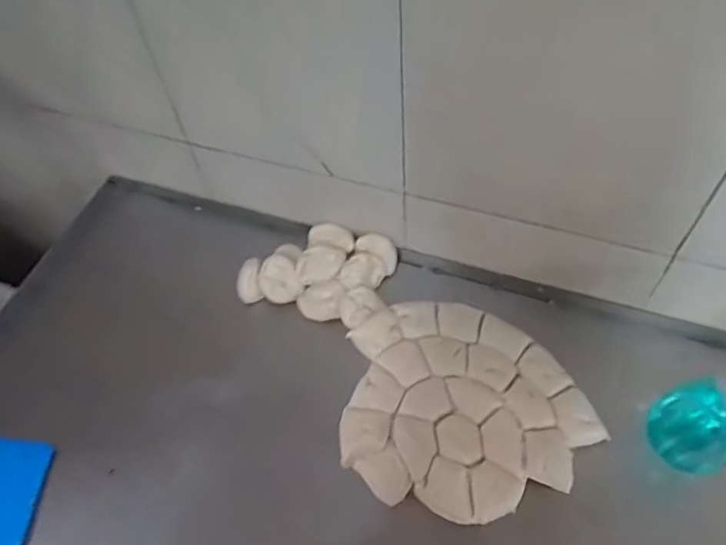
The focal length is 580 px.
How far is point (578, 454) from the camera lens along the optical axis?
0.612 meters

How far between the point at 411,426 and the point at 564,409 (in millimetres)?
170

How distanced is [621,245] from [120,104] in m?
0.766

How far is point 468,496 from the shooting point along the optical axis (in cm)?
58.8

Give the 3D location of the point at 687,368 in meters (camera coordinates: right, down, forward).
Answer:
(0.383, 0.113, 0.685)

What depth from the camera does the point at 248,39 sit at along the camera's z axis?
0.606m

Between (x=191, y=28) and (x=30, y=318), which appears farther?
(x=30, y=318)

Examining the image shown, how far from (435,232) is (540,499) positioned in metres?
0.322

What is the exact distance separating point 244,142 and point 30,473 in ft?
1.496

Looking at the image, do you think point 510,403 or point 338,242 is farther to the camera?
point 338,242

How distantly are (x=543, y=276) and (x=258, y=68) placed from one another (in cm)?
41.8

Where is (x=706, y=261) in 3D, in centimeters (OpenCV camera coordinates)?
(34.6, -1.1, 58.3)

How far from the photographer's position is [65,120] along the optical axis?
0.845 meters

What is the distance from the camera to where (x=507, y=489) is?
593 millimetres

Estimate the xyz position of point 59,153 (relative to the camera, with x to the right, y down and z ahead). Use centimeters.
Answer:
(-45.5, -17.8, 86.9)

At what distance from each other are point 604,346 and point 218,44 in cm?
57.8

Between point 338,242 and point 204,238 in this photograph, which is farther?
point 204,238

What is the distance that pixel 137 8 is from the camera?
0.593 m

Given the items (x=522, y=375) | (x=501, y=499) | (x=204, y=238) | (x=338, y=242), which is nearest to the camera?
(x=501, y=499)

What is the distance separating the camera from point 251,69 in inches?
24.78

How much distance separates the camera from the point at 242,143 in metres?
0.731

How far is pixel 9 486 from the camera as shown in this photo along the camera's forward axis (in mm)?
648

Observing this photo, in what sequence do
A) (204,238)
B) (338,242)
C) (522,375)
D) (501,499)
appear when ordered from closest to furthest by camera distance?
(501,499)
(522,375)
(338,242)
(204,238)
